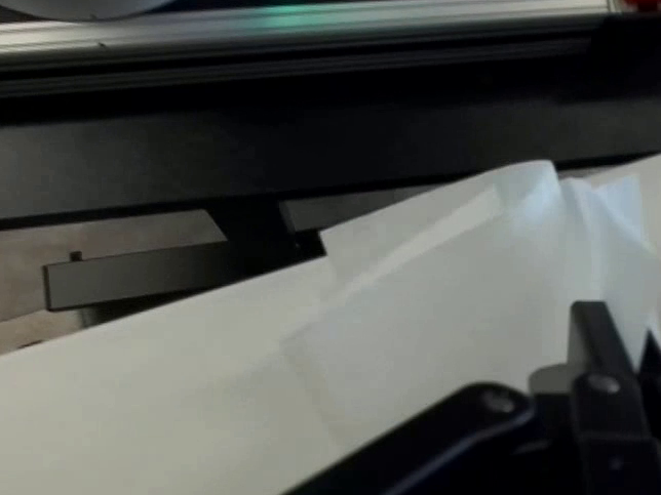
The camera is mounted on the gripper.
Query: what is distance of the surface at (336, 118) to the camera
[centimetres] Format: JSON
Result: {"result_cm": 35.7}
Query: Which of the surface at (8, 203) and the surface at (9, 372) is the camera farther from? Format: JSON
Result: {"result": "surface at (8, 203)"}
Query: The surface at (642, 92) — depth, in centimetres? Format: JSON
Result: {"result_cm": 35.6}
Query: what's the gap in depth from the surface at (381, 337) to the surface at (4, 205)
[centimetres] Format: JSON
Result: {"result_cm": 12.9}
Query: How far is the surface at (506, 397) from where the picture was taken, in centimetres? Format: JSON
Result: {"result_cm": 11.7}
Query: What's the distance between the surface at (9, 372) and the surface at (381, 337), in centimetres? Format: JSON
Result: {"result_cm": 10.9}
